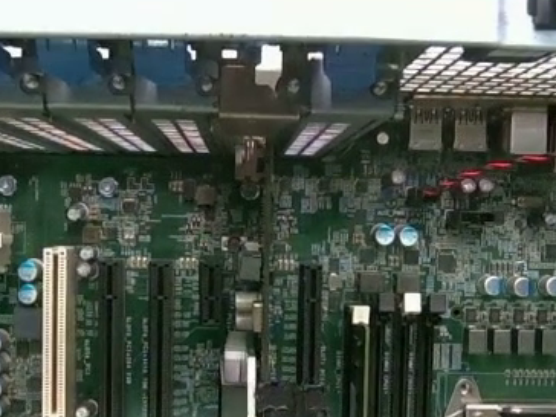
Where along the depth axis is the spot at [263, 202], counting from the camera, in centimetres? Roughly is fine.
about 25 centimetres
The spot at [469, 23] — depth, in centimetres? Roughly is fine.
about 10 centimetres
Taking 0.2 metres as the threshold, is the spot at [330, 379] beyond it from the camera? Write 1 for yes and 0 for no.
1
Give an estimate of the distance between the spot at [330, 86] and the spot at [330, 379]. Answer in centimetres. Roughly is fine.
about 15 centimetres
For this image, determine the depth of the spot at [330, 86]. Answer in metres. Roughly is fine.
about 0.14 metres
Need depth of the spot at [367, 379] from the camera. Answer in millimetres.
about 241 millimetres
